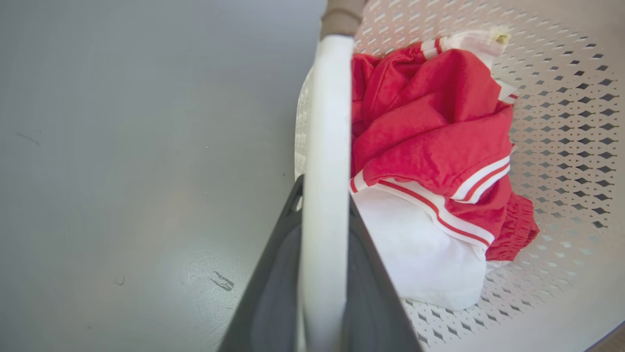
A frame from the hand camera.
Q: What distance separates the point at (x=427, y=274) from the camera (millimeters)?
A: about 176 millimeters
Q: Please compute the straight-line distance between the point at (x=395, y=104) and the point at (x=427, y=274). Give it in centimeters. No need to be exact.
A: about 13 centimeters
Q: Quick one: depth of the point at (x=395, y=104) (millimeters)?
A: about 172 millimeters
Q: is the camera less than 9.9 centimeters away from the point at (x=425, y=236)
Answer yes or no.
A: no
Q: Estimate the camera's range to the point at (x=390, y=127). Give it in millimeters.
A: about 161 millimeters
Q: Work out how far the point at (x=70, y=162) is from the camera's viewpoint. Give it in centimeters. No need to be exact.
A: about 24 centimeters
